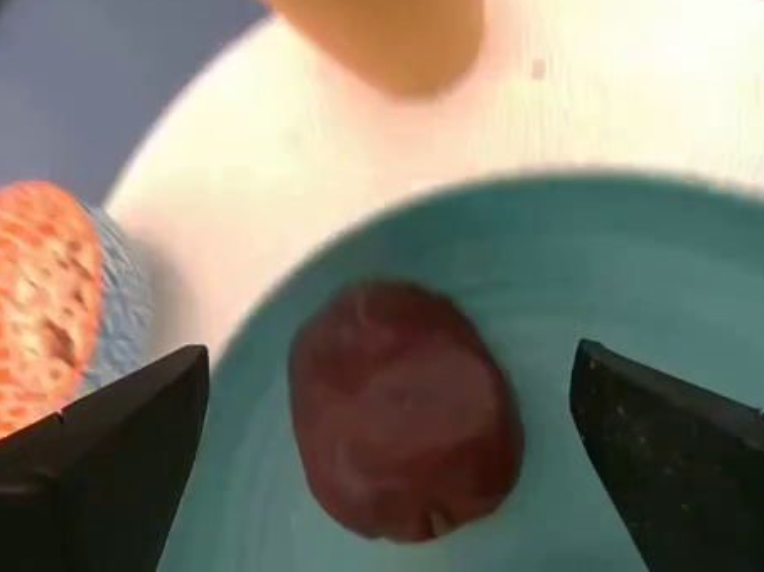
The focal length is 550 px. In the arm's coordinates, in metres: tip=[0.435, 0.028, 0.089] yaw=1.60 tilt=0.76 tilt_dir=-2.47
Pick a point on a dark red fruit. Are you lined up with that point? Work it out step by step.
Dark red fruit: at (407, 426)
Where the gripper would land if lowered vertically: (435, 372)
Gap right in the image ≈ -0.005 m
Gap up in the image ≈ -0.013 m
Image right, in the arm's axes = (cos(yaw), sin(yaw)) = (cos(1.60), sin(1.60)) = (-0.029, 1.000)
Image up, in the arm's axes = (-sin(yaw), cos(yaw)) = (-1.000, -0.029)
Move = gap right × image right + gap up × image up = -0.005 × (-0.029, 1.000) + (-0.013) × (-1.000, -0.029) = (0.013, -0.005) m
Target = tip + move = (0.435, 0.028) + (0.013, -0.005) = (0.448, 0.023) m
Length of the move = √(0.013² + (-0.005)²) = 0.014 m
Lined up (within 0.02 m)? 0.014 < 0.02, so yes
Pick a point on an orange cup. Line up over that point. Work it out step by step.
Orange cup: at (392, 16)
Where the gripper would land if lowered vertically: (435, 372)
Gap right in the image ≈ -0.011 m
Gap up in the image ≈ 0.104 m
Image right, in the arm's axes = (cos(yaw), sin(yaw)) = (cos(1.60), sin(1.60)) = (-0.029, 1.000)
Image up, in the arm's axes = (-sin(yaw), cos(yaw)) = (-1.000, -0.029)
Move = gap right × image right + gap up × image up = -0.011 × (-0.029, 1.000) + 0.104 × (-1.000, -0.029) = (-0.104, -0.014) m
Target = tip + move = (0.435, 0.028) + (-0.104, -0.014) = (0.331, 0.014) m
Length of the move = √((-0.104)² + (-0.014)²) = 0.105 m
Lined up already (within 0.02 m)? 0.105 ≥ 0.02, so no
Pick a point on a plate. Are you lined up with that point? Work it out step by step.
Plate: at (677, 270)
Where the gripper would land if lowered vertically: (435, 372)
Gap right in the image ≈ 0.055 m
Gap up in the image ≈ 0.029 m
Image right, in the arm's axes = (cos(yaw), sin(yaw)) = (cos(1.60), sin(1.60)) = (-0.029, 1.000)
Image up, in the arm's axes = (-sin(yaw), cos(yaw)) = (-1.000, -0.029)
Move = gap right × image right + gap up × image up = 0.055 × (-0.029, 1.000) + 0.029 × (-1.000, -0.029) = (-0.031, 0.054) m
Target = tip + move = (0.435, 0.028) + (-0.031, 0.054) = (0.404, 0.082) m
Length of the move = √((-0.031)² + 0.054²) = 0.062 m
Lined up (within 0.02 m)? 0.062 ≥ 0.02, so no
